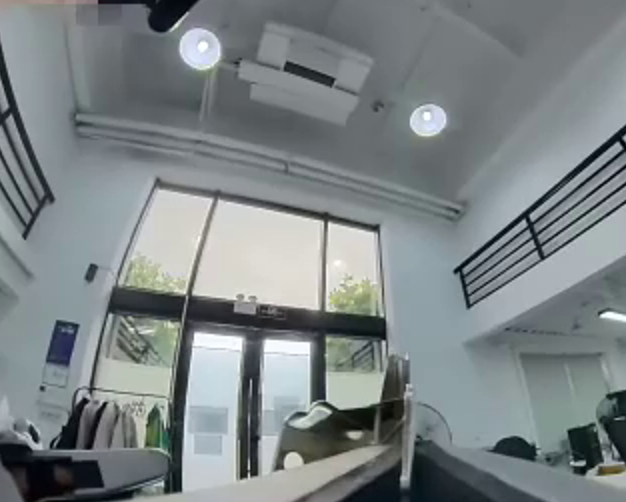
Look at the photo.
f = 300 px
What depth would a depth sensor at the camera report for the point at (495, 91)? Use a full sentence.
Along the camera's viewing axis, the point at (495, 91) is 4.17m out.
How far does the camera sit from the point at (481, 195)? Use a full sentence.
The camera is separated from the point at (481, 195) by 4.42m.
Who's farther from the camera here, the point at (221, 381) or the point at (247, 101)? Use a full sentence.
From the camera's viewpoint, the farther of the point at (221, 381) and the point at (247, 101) is the point at (247, 101).
